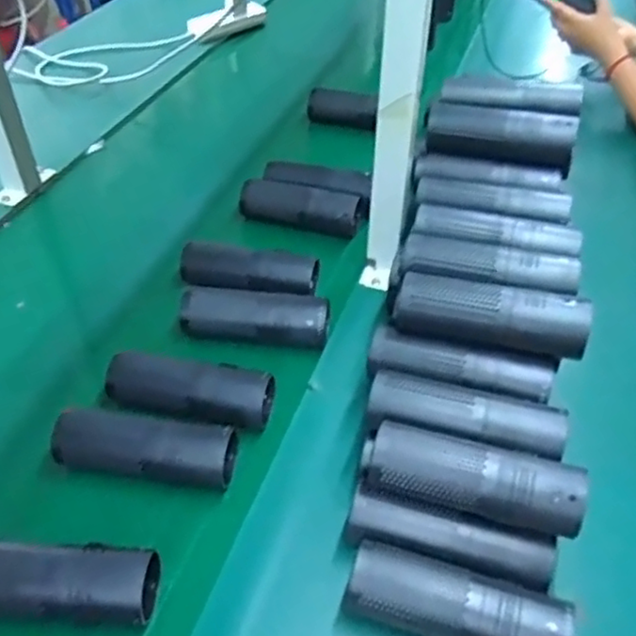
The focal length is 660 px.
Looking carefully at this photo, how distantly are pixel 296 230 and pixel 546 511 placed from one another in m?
0.538

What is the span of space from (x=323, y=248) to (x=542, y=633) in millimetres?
553

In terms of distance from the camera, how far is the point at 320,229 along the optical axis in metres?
0.896

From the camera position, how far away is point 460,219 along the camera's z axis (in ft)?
2.172

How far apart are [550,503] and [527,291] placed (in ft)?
0.606

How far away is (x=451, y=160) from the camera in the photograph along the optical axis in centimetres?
76.8

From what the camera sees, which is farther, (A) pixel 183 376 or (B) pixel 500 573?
(A) pixel 183 376

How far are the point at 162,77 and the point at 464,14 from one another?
0.820 meters

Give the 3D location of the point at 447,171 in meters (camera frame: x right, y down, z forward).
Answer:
(0.153, -0.173, 0.774)

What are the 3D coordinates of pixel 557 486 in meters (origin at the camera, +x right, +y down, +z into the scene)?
(0.179, 0.126, 0.490)

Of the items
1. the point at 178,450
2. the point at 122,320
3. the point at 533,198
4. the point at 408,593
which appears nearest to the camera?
the point at 408,593

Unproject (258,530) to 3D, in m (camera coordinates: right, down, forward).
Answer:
(-0.053, 0.190, 0.585)

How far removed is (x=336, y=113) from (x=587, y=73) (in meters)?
0.559

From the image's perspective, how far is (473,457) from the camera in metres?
0.508

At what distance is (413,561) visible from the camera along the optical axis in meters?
0.505

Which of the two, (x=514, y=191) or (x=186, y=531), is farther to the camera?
(x=514, y=191)

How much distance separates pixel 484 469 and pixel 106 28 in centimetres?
159.4

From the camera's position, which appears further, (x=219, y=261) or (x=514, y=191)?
(x=219, y=261)

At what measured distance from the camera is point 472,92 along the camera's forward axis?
790mm

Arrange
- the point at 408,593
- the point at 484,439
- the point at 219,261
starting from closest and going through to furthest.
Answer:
the point at 408,593, the point at 484,439, the point at 219,261

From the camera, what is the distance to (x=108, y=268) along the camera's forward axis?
1.105m

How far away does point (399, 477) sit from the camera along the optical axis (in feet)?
1.687

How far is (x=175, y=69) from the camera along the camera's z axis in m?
1.244
